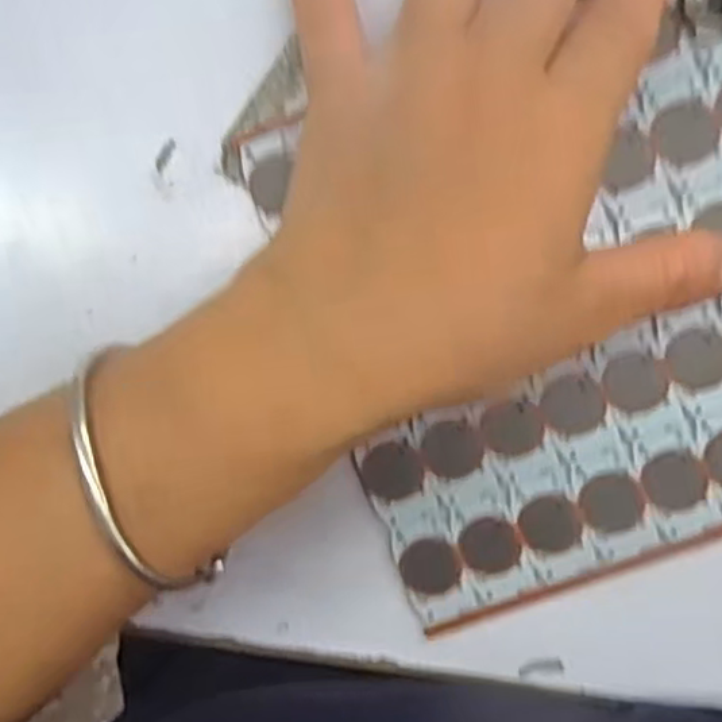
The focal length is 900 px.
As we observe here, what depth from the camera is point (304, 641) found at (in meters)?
0.275

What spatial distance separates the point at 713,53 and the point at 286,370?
0.154 m

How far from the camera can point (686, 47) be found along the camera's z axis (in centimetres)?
26.9

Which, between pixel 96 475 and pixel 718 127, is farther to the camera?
pixel 718 127

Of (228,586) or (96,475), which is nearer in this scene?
(96,475)

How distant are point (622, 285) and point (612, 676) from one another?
0.119 meters

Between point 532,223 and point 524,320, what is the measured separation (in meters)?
0.023

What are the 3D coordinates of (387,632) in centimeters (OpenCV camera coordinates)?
(0.7, 8.2, 27.4)

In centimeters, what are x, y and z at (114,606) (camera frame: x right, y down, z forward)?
(-6.4, 6.4, 22.4)

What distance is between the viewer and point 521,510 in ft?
0.894

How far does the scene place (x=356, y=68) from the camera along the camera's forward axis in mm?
247

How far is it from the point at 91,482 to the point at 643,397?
15.8 cm

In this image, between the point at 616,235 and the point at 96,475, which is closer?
the point at 96,475

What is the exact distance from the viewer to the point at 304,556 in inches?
10.69

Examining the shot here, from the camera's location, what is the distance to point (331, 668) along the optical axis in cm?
27.4

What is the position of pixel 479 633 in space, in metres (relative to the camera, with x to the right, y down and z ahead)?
(0.034, 0.081, 0.274)

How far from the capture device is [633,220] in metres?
0.271

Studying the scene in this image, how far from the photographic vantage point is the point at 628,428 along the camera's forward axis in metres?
0.272

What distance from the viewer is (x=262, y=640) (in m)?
0.273

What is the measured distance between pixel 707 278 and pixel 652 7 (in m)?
0.072

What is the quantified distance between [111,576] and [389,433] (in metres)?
0.092
